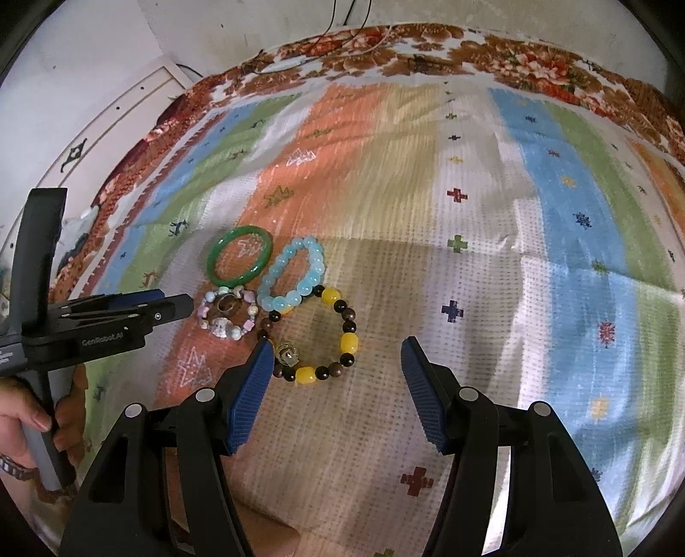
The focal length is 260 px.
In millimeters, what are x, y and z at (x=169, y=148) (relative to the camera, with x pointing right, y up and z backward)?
(-454, 351, -521)

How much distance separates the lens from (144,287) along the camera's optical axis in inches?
10.36

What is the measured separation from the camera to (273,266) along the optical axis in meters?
0.229

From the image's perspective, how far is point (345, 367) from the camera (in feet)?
0.562

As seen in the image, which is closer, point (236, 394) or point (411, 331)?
point (236, 394)

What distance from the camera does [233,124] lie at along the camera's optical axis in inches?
18.15

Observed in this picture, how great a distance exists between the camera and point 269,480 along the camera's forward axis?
0.137m

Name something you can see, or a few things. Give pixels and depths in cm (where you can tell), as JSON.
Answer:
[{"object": "green bangle", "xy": [240, 256]}, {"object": "striped cloth", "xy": [534, 300], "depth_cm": 15.5}, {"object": "pastel stone bracelet", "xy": [228, 315]}, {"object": "light blue bead bracelet", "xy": [296, 274]}]

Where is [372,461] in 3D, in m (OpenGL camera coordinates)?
(0.019, -0.112, -0.135)

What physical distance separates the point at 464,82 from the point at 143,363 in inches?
25.85

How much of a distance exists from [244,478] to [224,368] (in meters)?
0.091

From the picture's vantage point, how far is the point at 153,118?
692mm

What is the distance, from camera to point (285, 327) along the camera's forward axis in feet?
0.649

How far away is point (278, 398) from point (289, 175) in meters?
0.248

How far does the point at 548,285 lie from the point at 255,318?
238mm

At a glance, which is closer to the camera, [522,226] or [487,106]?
[522,226]

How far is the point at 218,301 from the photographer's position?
22.2 centimetres

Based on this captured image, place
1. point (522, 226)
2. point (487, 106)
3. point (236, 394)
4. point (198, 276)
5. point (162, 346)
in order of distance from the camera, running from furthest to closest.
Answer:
point (487, 106)
point (198, 276)
point (162, 346)
point (522, 226)
point (236, 394)
